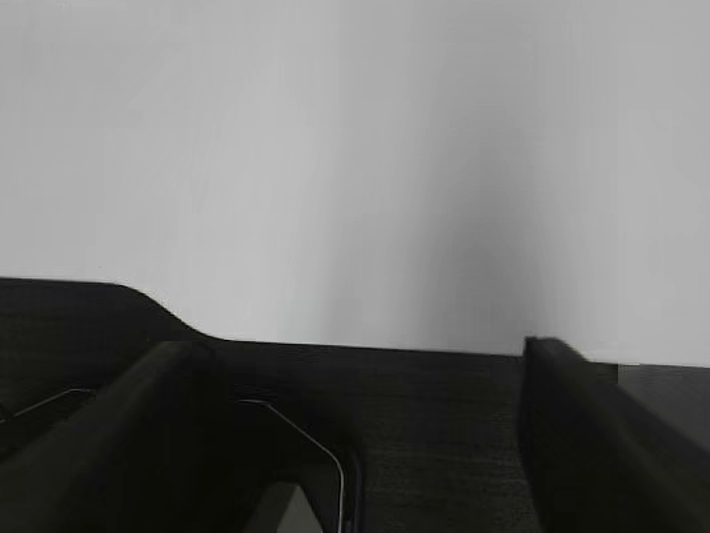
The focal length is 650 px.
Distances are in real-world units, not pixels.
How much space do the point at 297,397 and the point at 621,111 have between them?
74.2 centimetres

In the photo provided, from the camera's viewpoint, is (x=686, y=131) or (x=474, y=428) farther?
(x=474, y=428)

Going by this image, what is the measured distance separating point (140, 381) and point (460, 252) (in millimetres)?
226

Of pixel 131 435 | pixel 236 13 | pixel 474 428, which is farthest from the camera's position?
pixel 474 428

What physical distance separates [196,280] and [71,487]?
244mm

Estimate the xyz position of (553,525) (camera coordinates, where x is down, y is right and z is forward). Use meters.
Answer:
(0.042, 0.032, 0.107)

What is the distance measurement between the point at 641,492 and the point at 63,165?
31.6 centimetres

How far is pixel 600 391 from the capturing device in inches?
3.80

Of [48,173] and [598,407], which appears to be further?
[48,173]

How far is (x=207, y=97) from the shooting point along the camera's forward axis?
0.327 m

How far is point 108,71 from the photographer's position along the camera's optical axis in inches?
13.04

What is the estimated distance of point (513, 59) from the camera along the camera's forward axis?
31.8 centimetres

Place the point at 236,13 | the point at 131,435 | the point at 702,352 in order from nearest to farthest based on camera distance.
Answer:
1. the point at 131,435
2. the point at 702,352
3. the point at 236,13

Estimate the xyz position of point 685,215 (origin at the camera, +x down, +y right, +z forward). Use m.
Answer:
(-0.024, 0.154, 0.304)

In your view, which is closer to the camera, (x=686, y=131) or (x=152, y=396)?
(x=152, y=396)

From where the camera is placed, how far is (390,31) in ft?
1.064

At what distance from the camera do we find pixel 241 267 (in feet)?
1.034

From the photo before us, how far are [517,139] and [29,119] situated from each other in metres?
0.242

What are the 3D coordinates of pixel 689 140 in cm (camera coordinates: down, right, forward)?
(-6.0, 15.8, 30.8)

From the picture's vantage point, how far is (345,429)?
961 millimetres

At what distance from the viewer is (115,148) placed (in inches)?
12.83

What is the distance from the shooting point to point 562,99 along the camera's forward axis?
314 millimetres

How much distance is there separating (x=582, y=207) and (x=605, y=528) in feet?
0.794
